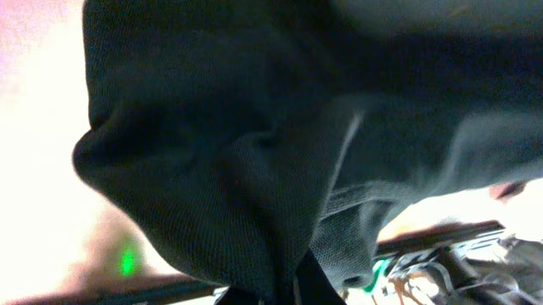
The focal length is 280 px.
| depth at the surface at [417, 261] | 0.478 m |
| true distance the surface at [153, 284] to the surface at [33, 283] | 0.110 m |
| the surface at [449, 230] distance to camera | 0.515 m |
| the surface at [417, 261] / the surface at [51, 116] distance | 0.543 m |
| estimated depth of the surface at [51, 116] | 0.188 m |
| which farther the surface at [20, 281] vs the surface at [43, 83] | the surface at [20, 281] |
| shallower of the surface at [33, 283] and the surface at [153, 284] | the surface at [33, 283] |
